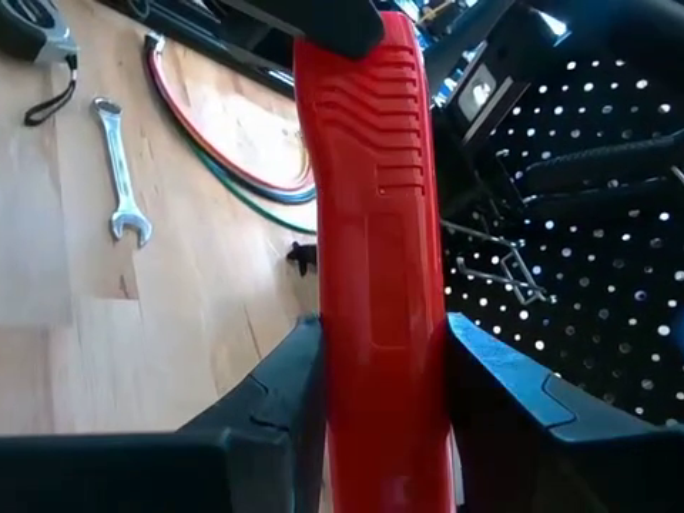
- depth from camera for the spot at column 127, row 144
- ~0.386 m
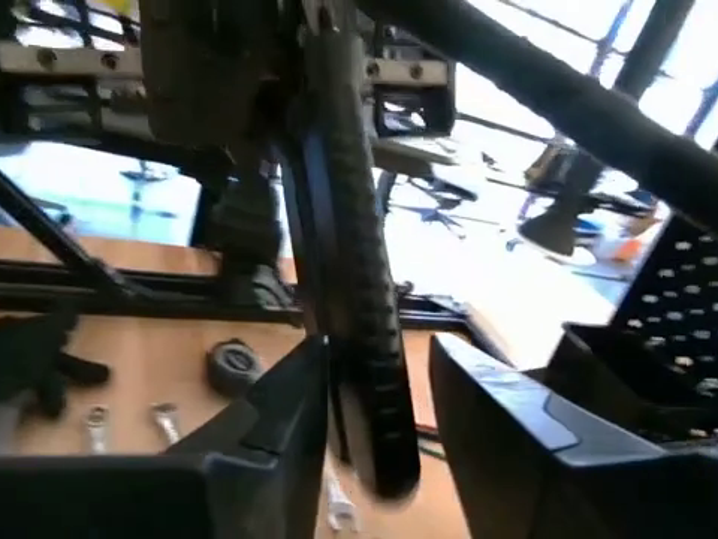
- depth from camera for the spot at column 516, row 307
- ~0.946 m
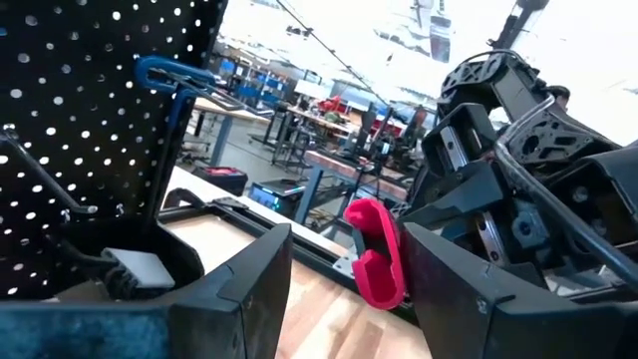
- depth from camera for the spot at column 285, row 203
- ~2.159 m
